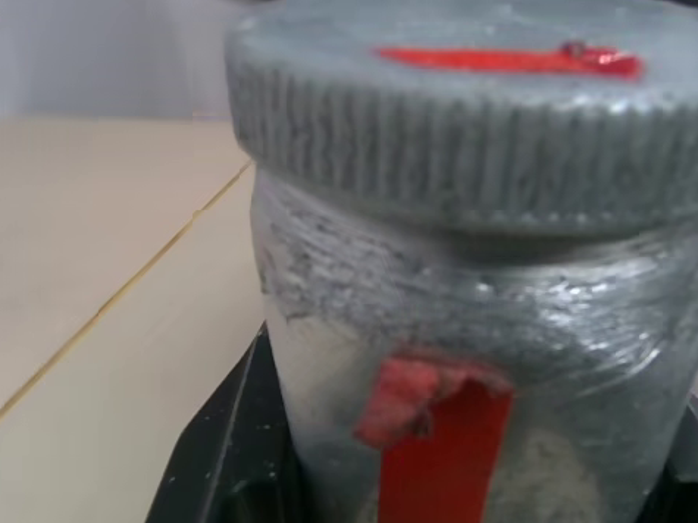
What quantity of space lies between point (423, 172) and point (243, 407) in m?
0.034

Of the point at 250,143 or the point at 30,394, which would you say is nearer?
the point at 250,143

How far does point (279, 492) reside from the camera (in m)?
0.060

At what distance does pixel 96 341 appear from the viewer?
34.2 cm

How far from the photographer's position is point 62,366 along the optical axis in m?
0.324

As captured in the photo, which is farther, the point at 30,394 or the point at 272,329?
the point at 30,394

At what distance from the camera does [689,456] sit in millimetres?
60

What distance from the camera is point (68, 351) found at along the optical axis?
0.334 metres

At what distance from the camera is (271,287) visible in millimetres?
59

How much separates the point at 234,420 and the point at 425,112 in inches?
1.54

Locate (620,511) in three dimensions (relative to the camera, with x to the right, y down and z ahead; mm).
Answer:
(29, 27, 59)

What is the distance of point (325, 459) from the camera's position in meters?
0.060

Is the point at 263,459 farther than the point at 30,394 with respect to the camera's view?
No

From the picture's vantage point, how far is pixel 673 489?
5.8 centimetres

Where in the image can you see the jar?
(498, 385)

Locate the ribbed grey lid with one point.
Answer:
[513,96]

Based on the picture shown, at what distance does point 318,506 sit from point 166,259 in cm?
37.7

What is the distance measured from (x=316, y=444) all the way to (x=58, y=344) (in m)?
0.327

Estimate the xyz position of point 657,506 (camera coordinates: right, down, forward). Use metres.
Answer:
(0.034, 0.027, 0.060)
